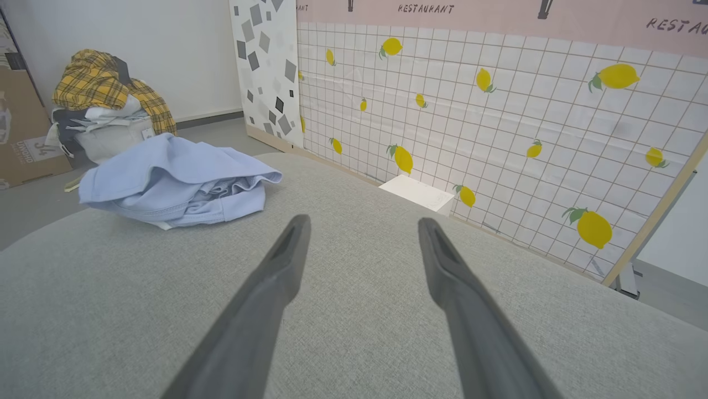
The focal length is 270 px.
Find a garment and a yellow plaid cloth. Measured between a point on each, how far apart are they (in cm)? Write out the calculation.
Garment: pixel (178, 182), depth ≈ 33.4 cm
Yellow plaid cloth: pixel (89, 87), depth ≈ 103.6 cm
Gap across the image ≈ 93.9 cm
Depth gap = 103.6 - 33.4 = 70.2 cm
Distance = sqrt(gap across the image^2 + depth gap^2) = sqrt(93.9^2 + 70.2^2) = 117.2 cm
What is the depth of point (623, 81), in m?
0.56
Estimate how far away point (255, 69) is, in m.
1.40
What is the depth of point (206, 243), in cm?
33.2
